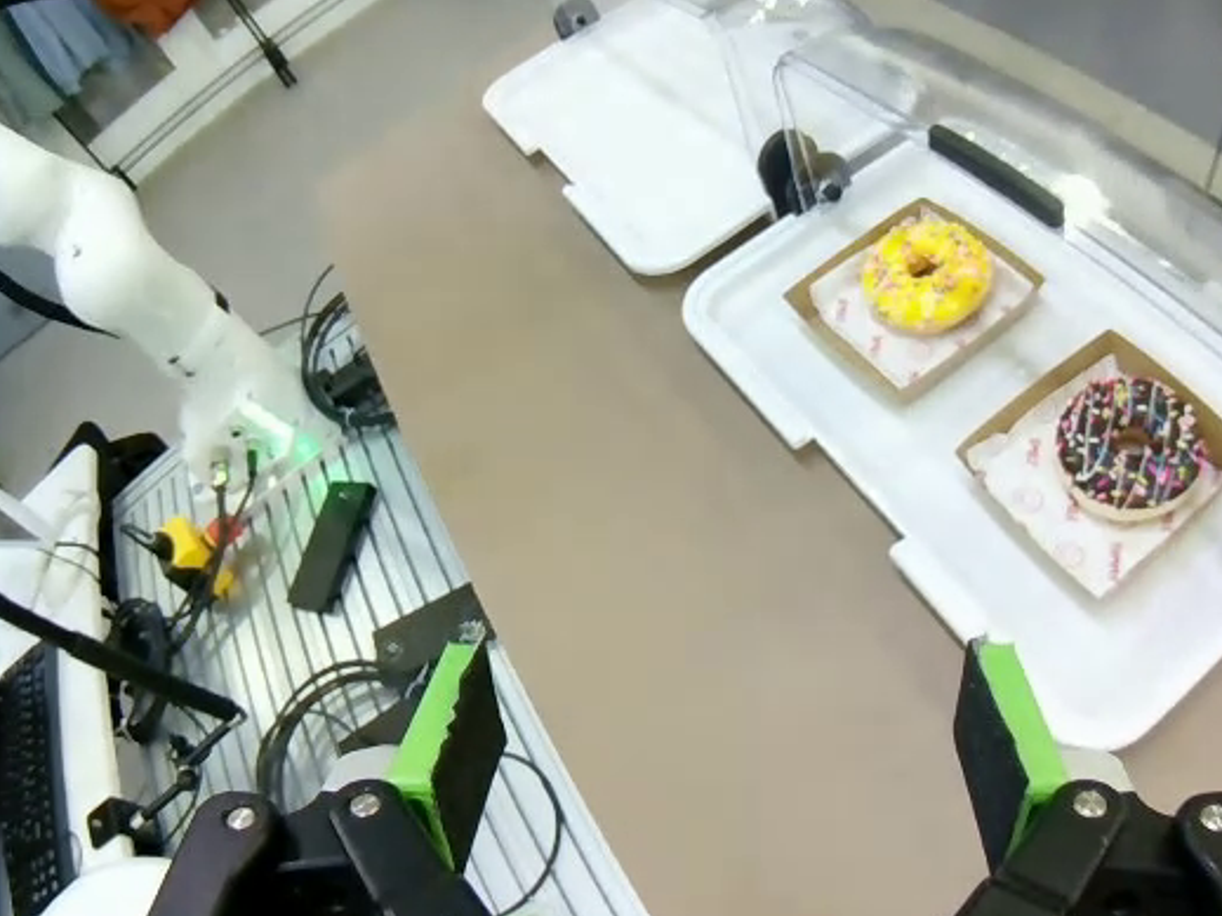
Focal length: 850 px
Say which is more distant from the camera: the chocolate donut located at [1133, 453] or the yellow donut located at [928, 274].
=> Farther: the yellow donut
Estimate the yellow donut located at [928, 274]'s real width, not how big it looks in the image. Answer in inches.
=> My estimate is 3.7 in.
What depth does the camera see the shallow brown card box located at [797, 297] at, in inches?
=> 24.3 in, roughly.
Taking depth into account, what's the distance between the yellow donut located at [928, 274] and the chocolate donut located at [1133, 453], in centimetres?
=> 20.4 cm
